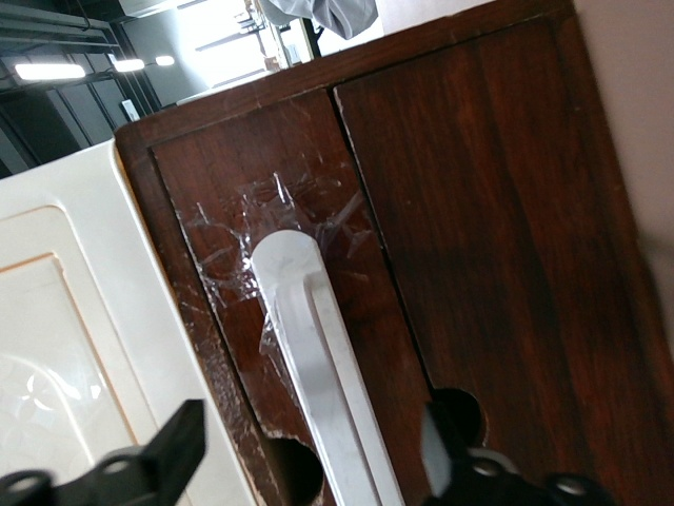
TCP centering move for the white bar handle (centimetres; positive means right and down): (0.5, -1.4)
